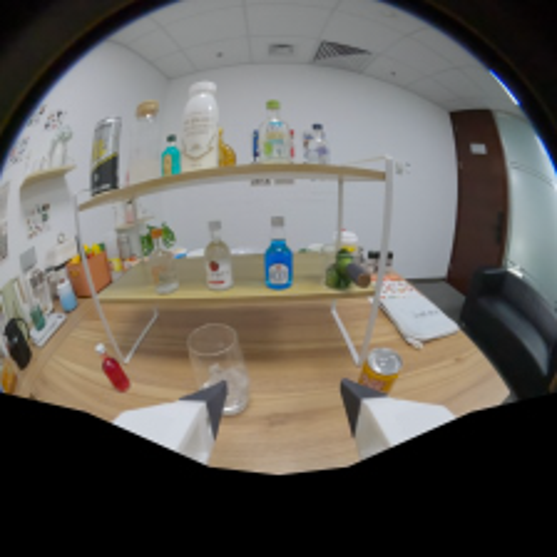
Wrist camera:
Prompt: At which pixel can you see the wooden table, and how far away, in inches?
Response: (x=299, y=374), 14.0 inches

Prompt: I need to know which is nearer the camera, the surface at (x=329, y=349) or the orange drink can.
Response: The orange drink can.

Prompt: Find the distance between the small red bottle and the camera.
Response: Around 10.4 inches.

